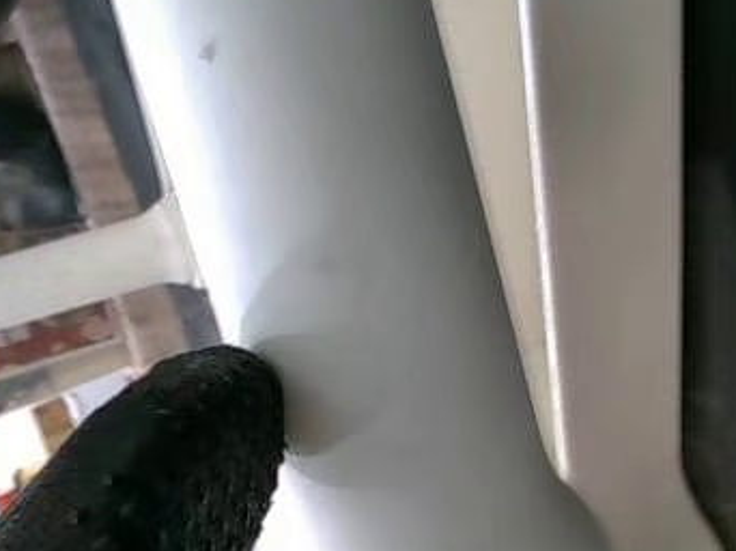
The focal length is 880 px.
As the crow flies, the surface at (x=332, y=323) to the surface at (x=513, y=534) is thirty-four millimetres.
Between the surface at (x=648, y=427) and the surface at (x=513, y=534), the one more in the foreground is the surface at (x=513, y=534).
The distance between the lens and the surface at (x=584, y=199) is one hundred forty-three millimetres.
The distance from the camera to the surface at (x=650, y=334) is one hundred fifty-nine millimetres.
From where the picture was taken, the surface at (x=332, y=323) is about ninety-seven millimetres away.
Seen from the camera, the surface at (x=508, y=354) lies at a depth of one hundred seven millimetres.
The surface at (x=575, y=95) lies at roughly one hundred thirty-six millimetres from the camera.
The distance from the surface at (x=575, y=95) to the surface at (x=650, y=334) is fifty millimetres.
